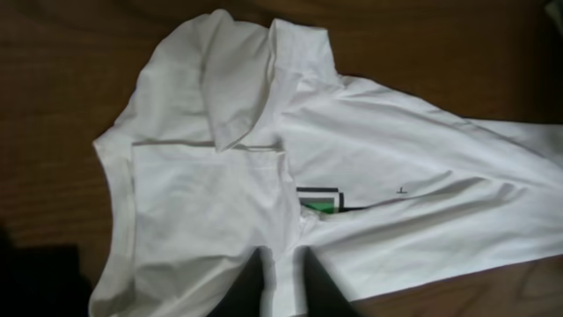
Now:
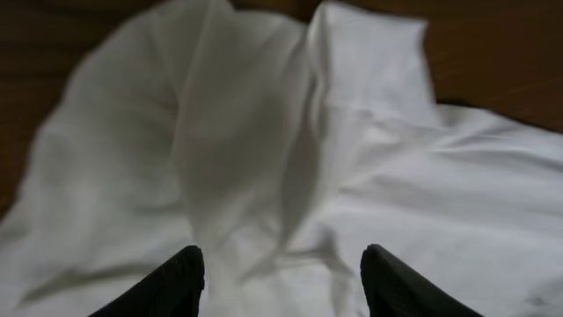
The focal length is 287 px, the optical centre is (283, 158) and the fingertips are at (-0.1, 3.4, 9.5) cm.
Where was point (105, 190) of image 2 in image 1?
[168, 103]
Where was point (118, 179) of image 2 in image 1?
[175, 98]
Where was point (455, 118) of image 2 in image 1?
[349, 81]
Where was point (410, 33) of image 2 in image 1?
[322, 35]
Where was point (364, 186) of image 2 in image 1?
[296, 112]
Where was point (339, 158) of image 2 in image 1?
[282, 96]
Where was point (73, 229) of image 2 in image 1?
[153, 118]
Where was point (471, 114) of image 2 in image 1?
[360, 80]
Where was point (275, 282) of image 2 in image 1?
[248, 155]
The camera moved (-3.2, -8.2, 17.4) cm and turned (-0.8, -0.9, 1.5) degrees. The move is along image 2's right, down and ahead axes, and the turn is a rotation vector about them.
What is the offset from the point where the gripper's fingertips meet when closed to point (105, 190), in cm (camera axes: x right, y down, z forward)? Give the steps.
Match in image 1: (168, 103)
Lens distortion: small
Corrected for the turn = (168, 103) rotated by (0.8, 0.9, -1.5) degrees = (171, 102)
Disparity in y = 102 - 190 = -88 px
Pixels from centre = 102 - 158 = -56 px
Depth = (focal length * move down - pixels from centre * move ahead) / disparity = (287 * (-8.2) - (-56) * 17.4) / (-88) = (-2353.4 - (-974.4)) / (-88) = -1379 / (-88) = 15.7 cm
Right of the camera: about -9.9 cm
Down from the camera: about 1.8 cm
From the fingertips = (right, down, depth) - fingertips = (-9.9, 1.8, 15.7) - (-0.1, 3.4, 9.5) = (-9.8, -1.6, 6.2) cm
Would the fingertips close on that exact spot? no
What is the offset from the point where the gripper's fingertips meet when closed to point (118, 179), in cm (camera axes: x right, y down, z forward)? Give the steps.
Match in image 1: (175, 98)
Lens distortion: small
Corrected for the turn = (175, 98) rotated by (0.8, 0.9, -1.5) degrees = (178, 97)
Disparity in y = 97 - 179 = -82 px
Pixels from centre = 97 - 158 = -61 px
Depth = (focal length * move down - pixels from centre * move ahead) / disparity = (287 * (-8.2) - (-61) * 17.4) / (-82) = (-2353.4 - (-1061.4)) / (-82) = -1292 / (-82) = 15.8 cm
Right of the camera = (x - centre x) * depth / focal length = (118 - 283) * 15.8 / 287 = -9.1 cm
Down from the camera = (y - centre y) * depth / focal length = (179 - 158) * 15.8 / 287 = 1.2 cm
From the fingertips = (right, down, depth) - fingertips = (-9.1, 1.2, 15.8) - (-0.1, 3.4, 9.5) = (-9.0, -2.2, 6.3) cm
Would the fingertips close on that exact spot? no
